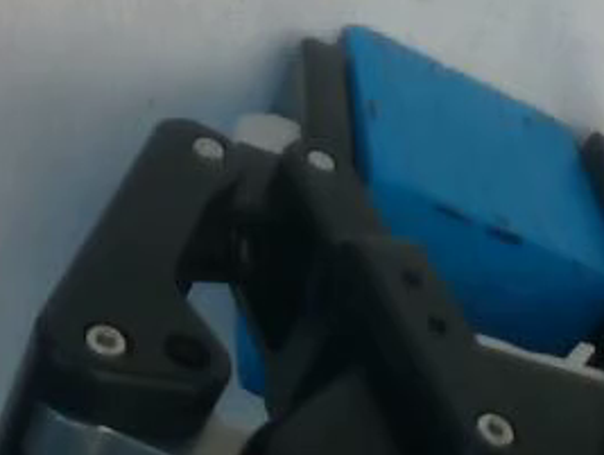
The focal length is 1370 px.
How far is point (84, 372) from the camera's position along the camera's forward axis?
0.15m

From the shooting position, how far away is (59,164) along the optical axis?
263mm

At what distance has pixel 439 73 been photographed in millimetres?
247

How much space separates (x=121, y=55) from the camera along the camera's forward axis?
0.25 metres

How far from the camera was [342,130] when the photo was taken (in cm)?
21.9

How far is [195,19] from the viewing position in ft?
0.81

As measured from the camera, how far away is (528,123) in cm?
25.1

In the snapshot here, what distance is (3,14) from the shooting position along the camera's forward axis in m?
0.24

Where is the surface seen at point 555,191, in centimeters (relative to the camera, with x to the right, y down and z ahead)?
(4.4, -0.6, 23.9)

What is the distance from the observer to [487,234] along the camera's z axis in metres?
0.21

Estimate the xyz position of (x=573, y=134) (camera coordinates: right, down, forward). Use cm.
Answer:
(5.0, -1.7, 25.9)

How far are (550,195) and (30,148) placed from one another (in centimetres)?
9.7

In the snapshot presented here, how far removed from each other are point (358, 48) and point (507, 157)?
0.105 ft

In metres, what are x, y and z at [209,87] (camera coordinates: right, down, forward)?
(-0.017, -0.026, 0.256)
